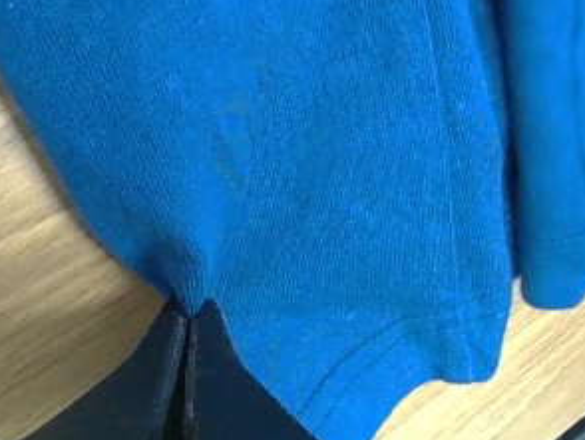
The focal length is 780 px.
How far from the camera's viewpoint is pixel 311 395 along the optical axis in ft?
0.58

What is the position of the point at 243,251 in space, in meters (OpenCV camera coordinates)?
(-0.009, 0.006, 0.149)

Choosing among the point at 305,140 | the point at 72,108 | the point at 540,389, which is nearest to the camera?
the point at 72,108

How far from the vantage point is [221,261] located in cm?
14.5

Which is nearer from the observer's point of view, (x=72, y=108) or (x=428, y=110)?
(x=72, y=108)

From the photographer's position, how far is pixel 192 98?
5.07 inches

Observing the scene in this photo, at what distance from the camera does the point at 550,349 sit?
24.3cm

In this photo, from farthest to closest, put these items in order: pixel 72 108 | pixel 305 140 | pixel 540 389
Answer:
pixel 540 389 > pixel 305 140 > pixel 72 108

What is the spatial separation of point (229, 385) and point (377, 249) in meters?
0.07

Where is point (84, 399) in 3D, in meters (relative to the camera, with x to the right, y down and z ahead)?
(-0.025, 0.022, 0.093)

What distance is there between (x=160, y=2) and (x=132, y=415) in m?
0.07

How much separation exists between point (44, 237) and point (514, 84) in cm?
10.6

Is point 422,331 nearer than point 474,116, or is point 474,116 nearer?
point 474,116

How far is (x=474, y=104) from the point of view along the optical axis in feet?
0.55

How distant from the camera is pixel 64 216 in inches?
5.05

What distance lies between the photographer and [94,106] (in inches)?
4.67

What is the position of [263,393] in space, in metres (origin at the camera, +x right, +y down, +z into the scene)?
(-0.004, 0.021, 0.096)

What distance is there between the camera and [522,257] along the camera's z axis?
8.04 inches

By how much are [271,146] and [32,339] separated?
5.5 centimetres

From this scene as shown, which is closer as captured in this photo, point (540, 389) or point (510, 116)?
point (510, 116)

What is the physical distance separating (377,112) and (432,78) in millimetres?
14

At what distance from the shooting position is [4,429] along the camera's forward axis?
13.9 cm

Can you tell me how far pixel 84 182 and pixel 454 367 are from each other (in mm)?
114
